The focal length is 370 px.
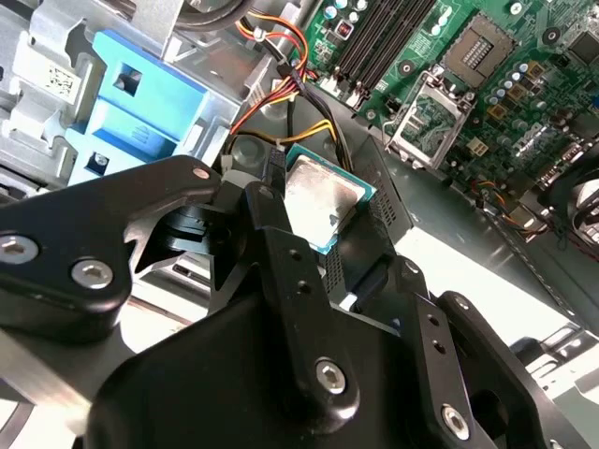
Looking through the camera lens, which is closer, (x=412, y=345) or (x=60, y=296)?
(x=60, y=296)

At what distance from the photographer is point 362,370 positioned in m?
0.08

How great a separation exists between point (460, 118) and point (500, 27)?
0.07 m

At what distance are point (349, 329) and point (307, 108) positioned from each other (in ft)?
0.85

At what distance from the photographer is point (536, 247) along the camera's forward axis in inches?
11.91

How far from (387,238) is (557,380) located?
7.56 inches

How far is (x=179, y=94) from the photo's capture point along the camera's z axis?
15.0 cm

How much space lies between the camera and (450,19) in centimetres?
26.7

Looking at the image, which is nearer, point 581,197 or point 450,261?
point 450,261

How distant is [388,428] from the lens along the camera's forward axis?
68 mm

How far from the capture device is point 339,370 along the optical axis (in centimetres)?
6.6

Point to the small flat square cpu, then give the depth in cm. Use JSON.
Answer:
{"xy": [323, 198], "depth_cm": 14.8}

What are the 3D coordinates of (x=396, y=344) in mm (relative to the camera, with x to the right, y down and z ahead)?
(24, 29, 89)

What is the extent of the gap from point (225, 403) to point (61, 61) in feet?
0.52

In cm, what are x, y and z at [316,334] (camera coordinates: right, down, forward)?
(0.3, 2.1, 7.0)

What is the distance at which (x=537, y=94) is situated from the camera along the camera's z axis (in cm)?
29.1

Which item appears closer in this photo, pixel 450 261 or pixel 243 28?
pixel 450 261

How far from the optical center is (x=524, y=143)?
0.31 m
